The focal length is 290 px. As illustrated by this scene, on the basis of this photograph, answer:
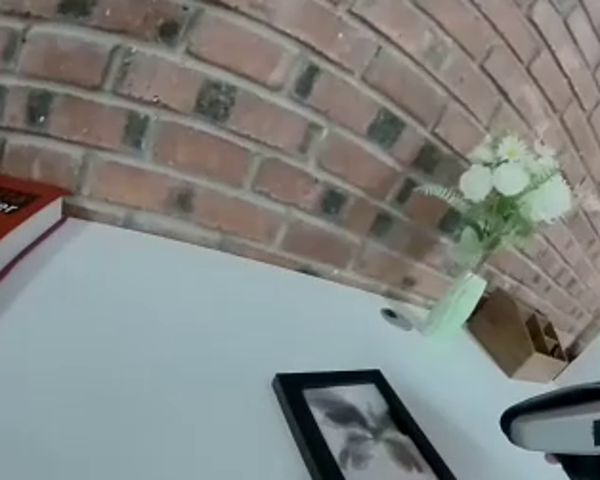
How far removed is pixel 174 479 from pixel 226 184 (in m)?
0.31

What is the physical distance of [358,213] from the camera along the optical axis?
1.366 ft

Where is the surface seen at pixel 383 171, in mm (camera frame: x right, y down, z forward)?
(108, -97, 396)

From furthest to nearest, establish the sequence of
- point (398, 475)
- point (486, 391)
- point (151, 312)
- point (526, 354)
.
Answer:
1. point (526, 354)
2. point (486, 391)
3. point (151, 312)
4. point (398, 475)

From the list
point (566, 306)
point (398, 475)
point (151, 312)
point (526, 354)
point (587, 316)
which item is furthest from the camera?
point (587, 316)

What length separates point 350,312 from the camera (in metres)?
0.38

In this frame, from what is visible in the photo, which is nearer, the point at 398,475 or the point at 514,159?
the point at 398,475

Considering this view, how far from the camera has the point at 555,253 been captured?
1.713 ft

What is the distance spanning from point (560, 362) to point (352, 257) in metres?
0.49

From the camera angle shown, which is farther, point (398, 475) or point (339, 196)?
point (339, 196)

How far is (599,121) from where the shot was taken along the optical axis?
1.273ft

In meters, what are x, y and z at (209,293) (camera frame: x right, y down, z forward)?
(-0.095, 0.052, 0.310)

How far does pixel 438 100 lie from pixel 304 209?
0.753 feet

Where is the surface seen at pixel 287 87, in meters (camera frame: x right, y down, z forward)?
(-0.020, -0.172, 0.340)

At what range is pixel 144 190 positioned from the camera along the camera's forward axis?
356 millimetres

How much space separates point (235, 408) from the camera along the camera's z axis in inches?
7.52

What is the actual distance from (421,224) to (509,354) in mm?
294

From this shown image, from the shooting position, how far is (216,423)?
17.4 centimetres

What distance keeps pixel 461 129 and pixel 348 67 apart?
0.18 m

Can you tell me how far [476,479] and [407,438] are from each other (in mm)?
93

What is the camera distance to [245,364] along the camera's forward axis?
235 millimetres

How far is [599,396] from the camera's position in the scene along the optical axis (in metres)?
0.12

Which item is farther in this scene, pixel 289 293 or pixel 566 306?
pixel 566 306
